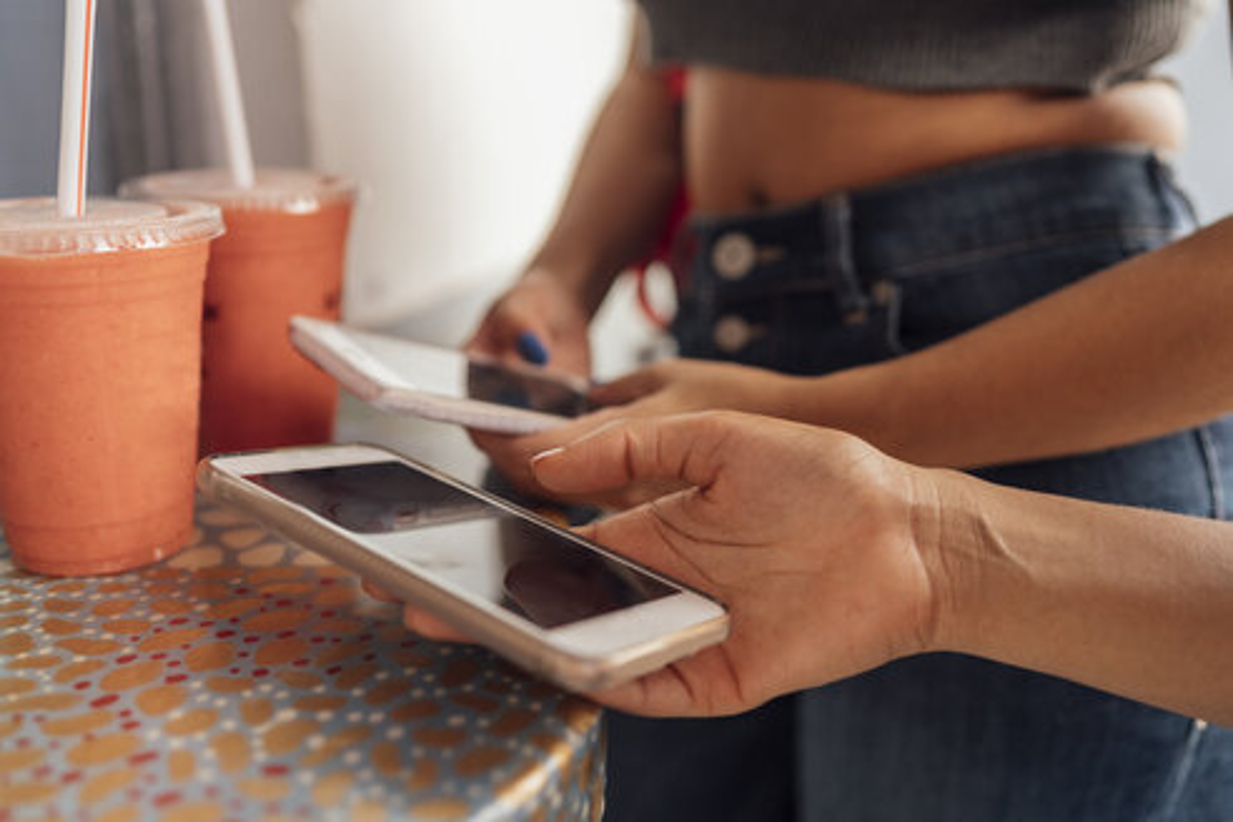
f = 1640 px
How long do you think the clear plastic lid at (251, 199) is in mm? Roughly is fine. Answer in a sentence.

From one end to the other, the clear plastic lid at (251, 199) is roughly 82 mm.

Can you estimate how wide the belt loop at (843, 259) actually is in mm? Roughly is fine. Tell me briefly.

For the belt loop at (843, 259), the width is 10 mm.

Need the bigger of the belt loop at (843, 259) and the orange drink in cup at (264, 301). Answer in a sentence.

Of the belt loop at (843, 259) and the orange drink in cup at (264, 301), the bigger one in real life is the orange drink in cup.

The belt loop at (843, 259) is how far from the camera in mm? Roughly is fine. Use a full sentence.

The distance between the camera and the belt loop at (843, 259) comes out to 647 mm.

